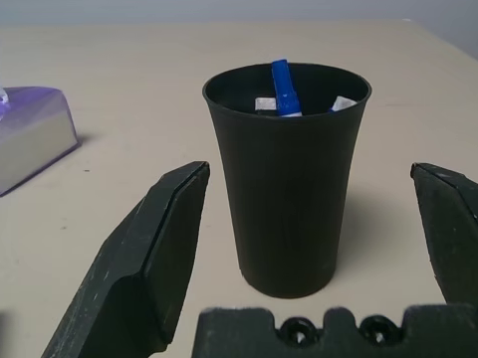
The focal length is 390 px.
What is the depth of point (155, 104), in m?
0.493
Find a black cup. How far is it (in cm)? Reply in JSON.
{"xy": [285, 193], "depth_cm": 18.2}
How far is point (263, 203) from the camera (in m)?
0.187
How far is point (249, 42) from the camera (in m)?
0.806
